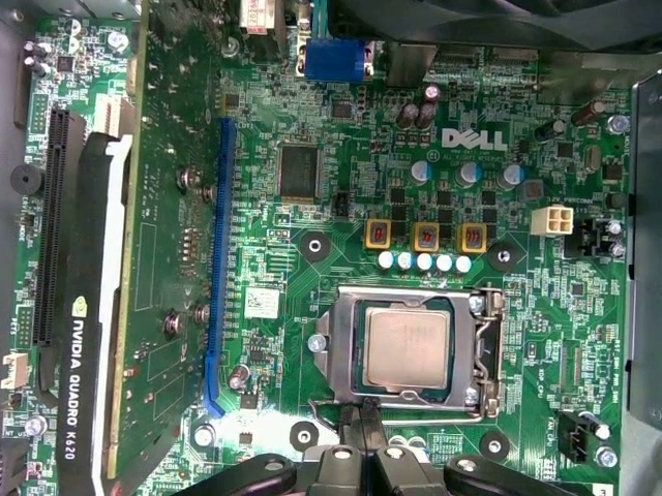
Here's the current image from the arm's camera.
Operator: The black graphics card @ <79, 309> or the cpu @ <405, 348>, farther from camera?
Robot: The cpu
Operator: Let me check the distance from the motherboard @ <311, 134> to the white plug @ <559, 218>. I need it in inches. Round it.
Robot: About 4 inches
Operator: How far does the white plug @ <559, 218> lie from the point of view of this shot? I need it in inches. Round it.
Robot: About 6 inches
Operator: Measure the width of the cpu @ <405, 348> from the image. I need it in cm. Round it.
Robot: About 3 centimeters
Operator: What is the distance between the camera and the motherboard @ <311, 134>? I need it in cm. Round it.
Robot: About 16 centimeters
